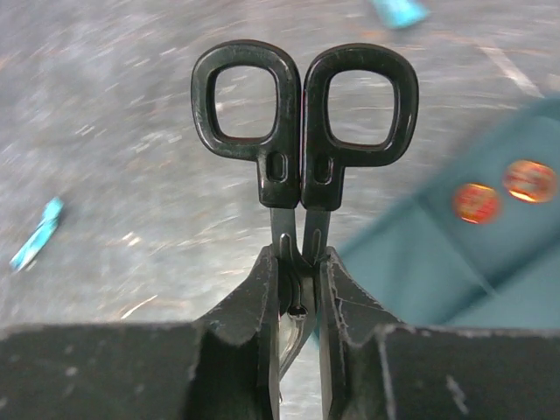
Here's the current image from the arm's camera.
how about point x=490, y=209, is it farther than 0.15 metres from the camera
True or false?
True
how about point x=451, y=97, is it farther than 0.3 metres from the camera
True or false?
False
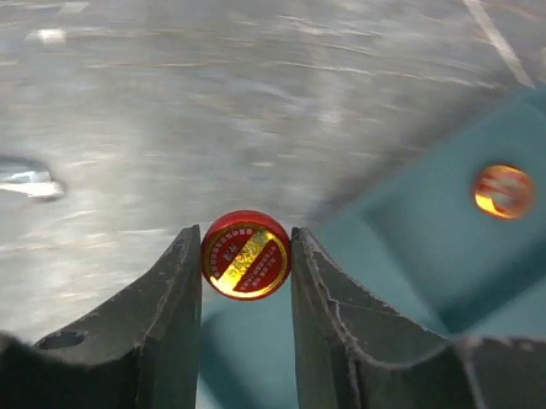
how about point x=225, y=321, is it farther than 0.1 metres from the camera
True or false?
True
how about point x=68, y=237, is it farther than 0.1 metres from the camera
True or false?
True
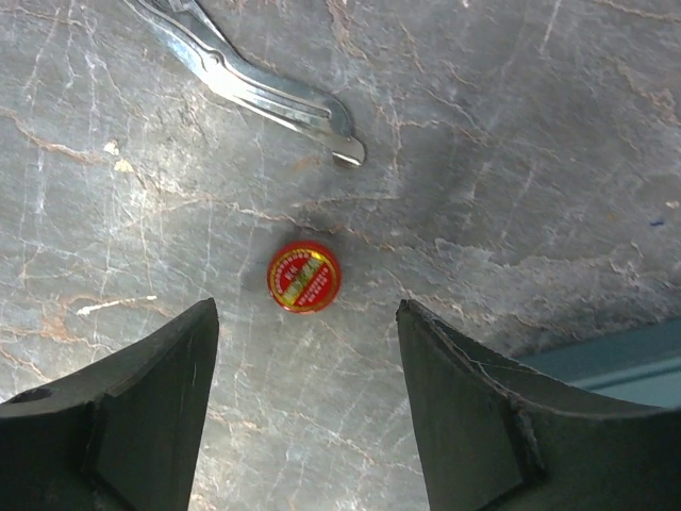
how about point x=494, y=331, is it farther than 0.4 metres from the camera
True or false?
False
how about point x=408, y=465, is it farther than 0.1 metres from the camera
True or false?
True
